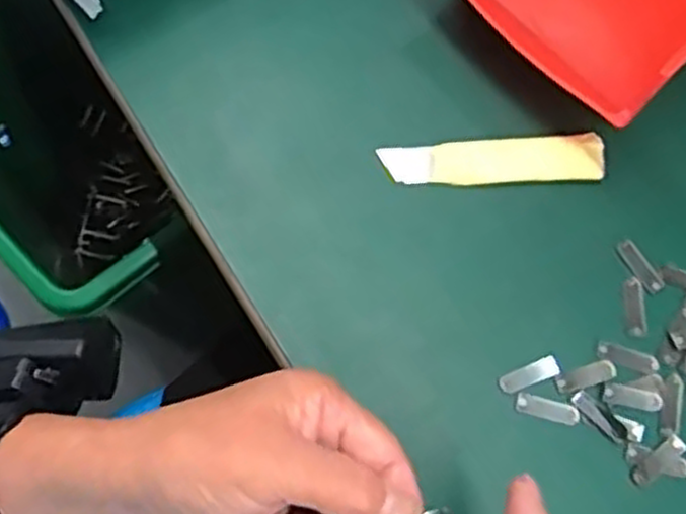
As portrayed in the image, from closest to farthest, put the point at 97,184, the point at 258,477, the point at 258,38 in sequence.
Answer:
the point at 258,477 < the point at 258,38 < the point at 97,184

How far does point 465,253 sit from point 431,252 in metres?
0.016

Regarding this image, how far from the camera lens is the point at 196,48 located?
402 mm

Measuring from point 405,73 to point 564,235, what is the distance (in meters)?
0.111

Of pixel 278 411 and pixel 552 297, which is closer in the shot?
pixel 278 411

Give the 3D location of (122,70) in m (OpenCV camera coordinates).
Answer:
(-0.109, -0.092, 0.395)

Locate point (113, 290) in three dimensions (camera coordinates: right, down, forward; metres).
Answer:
(-0.155, 0.023, 0.543)

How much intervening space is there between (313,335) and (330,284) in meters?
0.025

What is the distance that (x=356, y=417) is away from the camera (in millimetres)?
306

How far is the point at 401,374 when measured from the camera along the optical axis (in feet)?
1.212

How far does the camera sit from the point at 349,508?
27.6 centimetres

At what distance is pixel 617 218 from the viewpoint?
385 millimetres

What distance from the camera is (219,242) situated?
378 millimetres

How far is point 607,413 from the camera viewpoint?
365 mm

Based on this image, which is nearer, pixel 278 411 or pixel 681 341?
pixel 278 411

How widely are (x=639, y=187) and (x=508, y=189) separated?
6.2cm

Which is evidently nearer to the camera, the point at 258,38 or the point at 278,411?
the point at 278,411

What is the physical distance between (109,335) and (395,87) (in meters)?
0.181

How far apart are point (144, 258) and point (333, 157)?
0.206 metres

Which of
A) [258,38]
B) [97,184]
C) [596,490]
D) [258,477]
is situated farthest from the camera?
[97,184]

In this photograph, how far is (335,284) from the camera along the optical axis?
0.380 m

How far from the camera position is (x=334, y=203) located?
0.389m

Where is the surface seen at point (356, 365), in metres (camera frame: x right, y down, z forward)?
(0.006, 0.050, 0.370)
